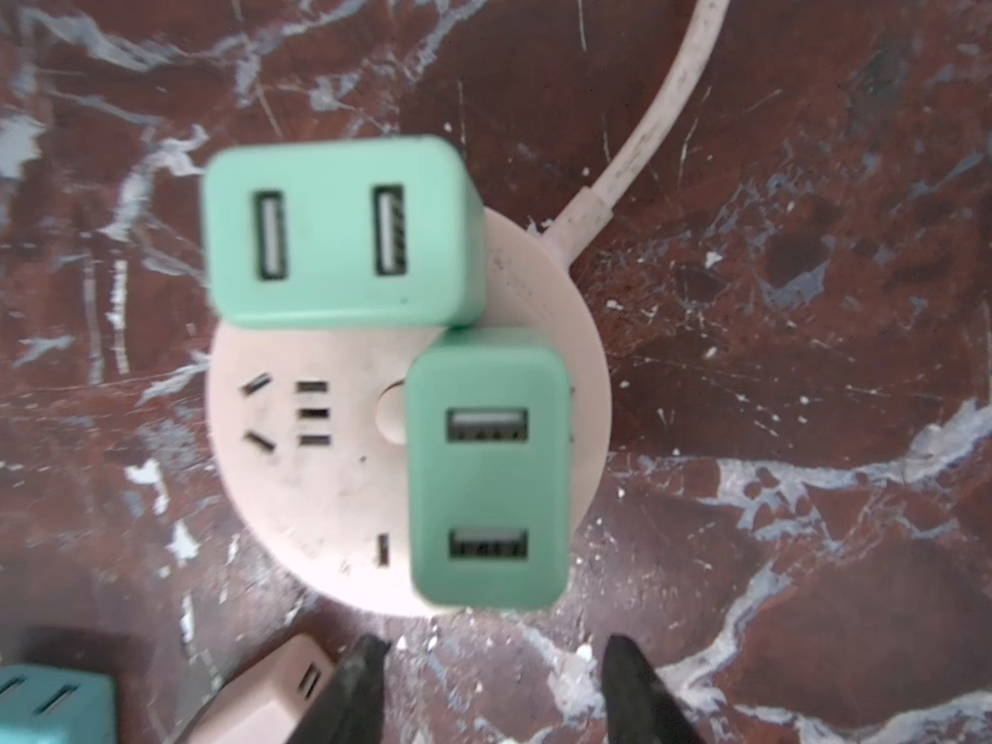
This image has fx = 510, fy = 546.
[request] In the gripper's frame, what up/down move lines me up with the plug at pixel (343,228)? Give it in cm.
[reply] up: 7.1 cm
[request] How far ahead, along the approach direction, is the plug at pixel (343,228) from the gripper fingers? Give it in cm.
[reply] 1.4 cm
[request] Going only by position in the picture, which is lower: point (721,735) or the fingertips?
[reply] point (721,735)
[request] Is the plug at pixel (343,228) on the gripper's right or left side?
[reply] left
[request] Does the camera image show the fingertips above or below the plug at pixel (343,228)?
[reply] below
